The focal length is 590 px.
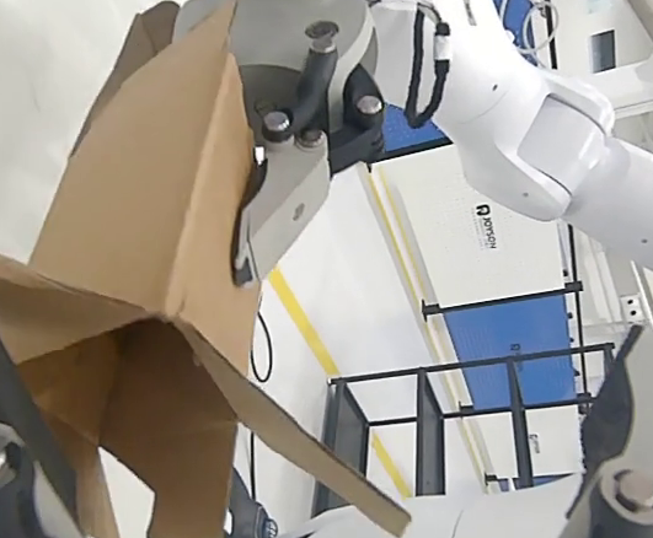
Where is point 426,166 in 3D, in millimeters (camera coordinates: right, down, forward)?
(610, -627, 3663)

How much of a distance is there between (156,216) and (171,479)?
8.9 cm

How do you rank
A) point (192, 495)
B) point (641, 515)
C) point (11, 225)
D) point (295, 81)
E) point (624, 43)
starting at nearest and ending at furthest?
point (641, 515) → point (192, 495) → point (295, 81) → point (11, 225) → point (624, 43)

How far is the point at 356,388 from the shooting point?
2682 millimetres

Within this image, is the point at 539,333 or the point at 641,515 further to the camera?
the point at 539,333

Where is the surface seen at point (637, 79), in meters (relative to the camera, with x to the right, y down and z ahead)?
(2.742, -1.675, 5.222)

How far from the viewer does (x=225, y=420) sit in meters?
0.176

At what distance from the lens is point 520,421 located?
82.62 inches

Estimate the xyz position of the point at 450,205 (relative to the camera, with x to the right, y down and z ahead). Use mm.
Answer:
(779, -395, 3741)

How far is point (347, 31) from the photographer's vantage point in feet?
0.677

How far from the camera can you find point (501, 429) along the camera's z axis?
13.048 ft

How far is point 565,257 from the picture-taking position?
12.193ft

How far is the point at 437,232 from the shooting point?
151.58 inches

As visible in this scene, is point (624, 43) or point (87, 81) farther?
point (624, 43)

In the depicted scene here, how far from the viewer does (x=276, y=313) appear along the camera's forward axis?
2.106 meters

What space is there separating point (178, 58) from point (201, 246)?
68 millimetres

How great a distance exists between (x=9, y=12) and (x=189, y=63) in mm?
239

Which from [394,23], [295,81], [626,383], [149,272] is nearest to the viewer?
[626,383]

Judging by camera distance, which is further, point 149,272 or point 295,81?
point 295,81

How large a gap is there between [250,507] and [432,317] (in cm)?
318.5

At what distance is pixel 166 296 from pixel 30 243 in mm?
245

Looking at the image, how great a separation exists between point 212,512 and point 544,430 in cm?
404.1

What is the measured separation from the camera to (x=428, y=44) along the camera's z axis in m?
0.278
